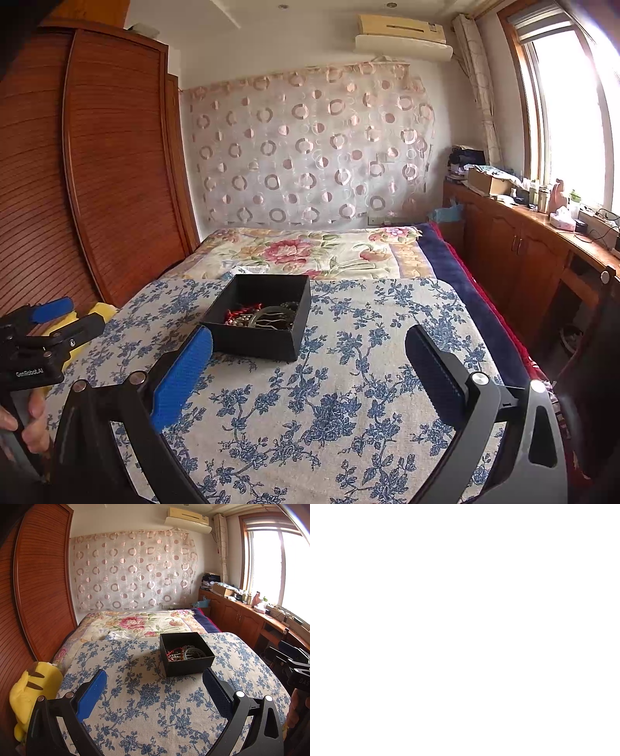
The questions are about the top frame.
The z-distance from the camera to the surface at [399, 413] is 8.0 inches.
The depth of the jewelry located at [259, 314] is 13.1 inches.
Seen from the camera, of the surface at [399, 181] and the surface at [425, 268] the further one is the surface at [399, 181].
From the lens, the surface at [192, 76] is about 64.7 inches away.
